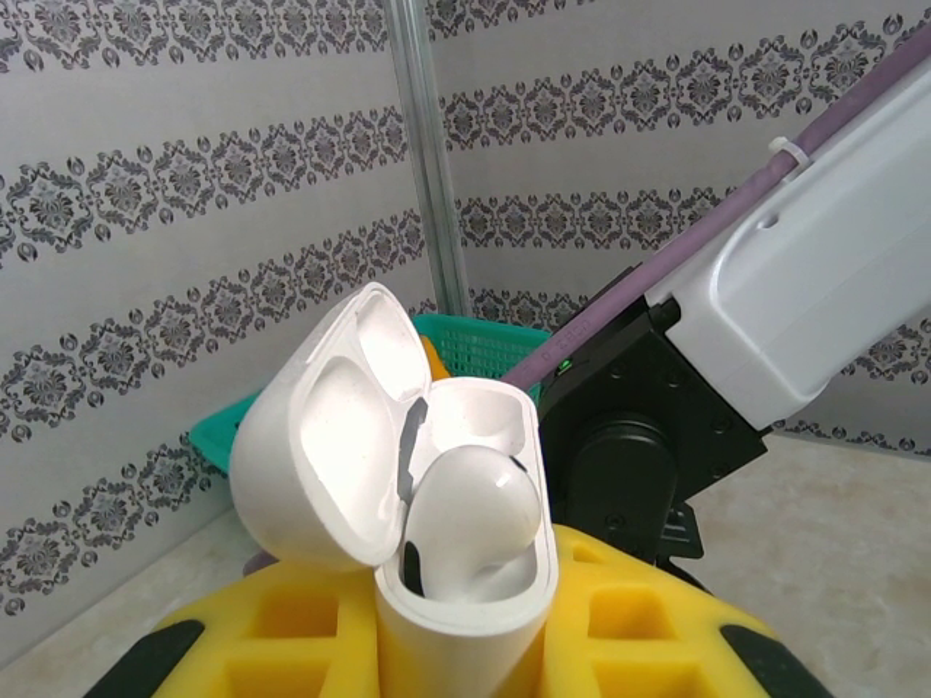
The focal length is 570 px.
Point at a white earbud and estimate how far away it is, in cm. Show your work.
Pixel: (473, 516)
Endpoints: (412, 501), (522, 552)
Size in the image = sqrt((522 - 412)^2 + (552 - 501)^2) = 121 px
Actual size ≈ 1.5 cm
Depth = focal length * actual size / size in the image = 570 * 1.5 / 121 = 7.1 cm
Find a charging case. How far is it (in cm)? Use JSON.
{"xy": [338, 442], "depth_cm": 6.8}
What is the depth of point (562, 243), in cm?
73.6
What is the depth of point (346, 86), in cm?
68.3
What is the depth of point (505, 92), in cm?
69.5
